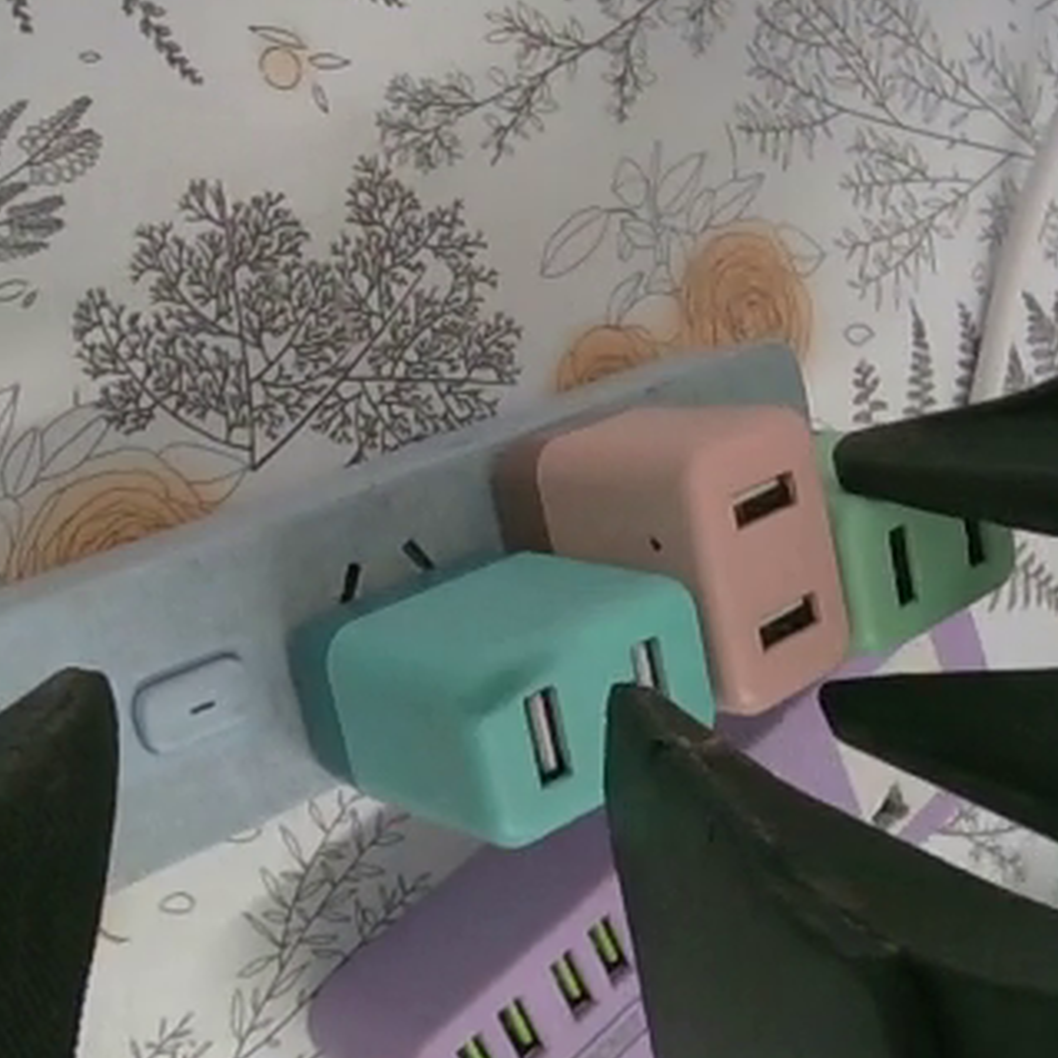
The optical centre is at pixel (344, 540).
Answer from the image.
From the gripper camera's point of view, where exactly is the socket strip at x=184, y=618? Please answer with x, y, z in centimetres using the axes x right, y down, z forward.
Answer: [-2.3, 1.1, 18.6]
Tell me the x, y and z of the teal plug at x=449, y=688 as seen from the camera, in centimetres, with x right, y down, z forward.
Answer: [1.3, 1.9, 16.3]
